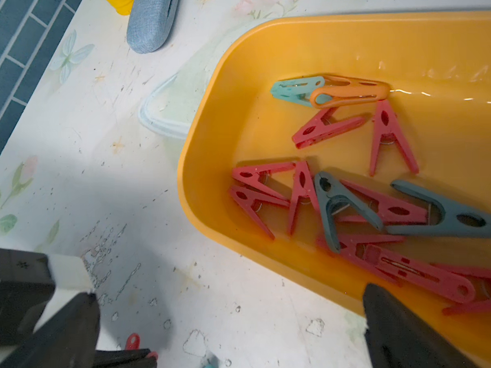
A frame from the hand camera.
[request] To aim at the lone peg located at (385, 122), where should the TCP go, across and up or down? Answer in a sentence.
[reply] The move is 12.5 centimeters right and 0.6 centimeters up.
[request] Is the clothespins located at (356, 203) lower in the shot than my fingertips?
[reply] No.
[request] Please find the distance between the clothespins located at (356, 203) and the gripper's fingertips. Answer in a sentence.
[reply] The fingertips are 13.5 centimeters from the clothespins located at (356, 203).
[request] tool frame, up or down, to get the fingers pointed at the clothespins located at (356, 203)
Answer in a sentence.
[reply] In the gripper's own frame, pointing straight at the clothespins located at (356, 203) requires the gripper to move down.
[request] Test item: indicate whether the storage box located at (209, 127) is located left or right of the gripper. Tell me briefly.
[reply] Left, no doubt.
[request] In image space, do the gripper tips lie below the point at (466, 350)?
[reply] No.
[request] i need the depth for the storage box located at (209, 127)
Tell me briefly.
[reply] 23.1 centimeters.
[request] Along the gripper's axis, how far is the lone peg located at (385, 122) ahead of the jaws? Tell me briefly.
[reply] 13.8 centimeters from the fingertips.
